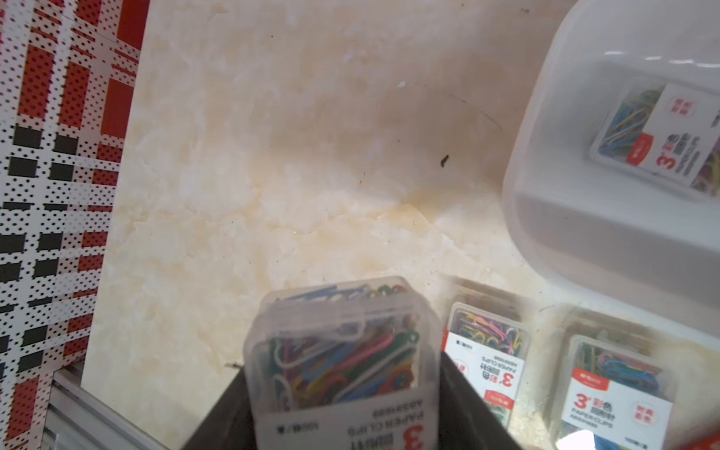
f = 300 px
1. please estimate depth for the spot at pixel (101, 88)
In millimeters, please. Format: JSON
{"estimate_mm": 351}
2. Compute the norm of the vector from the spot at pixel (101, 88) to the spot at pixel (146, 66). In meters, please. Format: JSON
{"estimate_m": 0.077}
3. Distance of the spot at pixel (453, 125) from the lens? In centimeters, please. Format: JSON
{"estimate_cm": 23.5}
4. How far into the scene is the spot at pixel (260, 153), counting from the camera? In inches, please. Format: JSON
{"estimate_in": 11.3}
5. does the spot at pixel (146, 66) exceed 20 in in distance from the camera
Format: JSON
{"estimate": false}
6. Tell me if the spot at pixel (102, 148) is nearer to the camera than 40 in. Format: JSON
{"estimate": true}
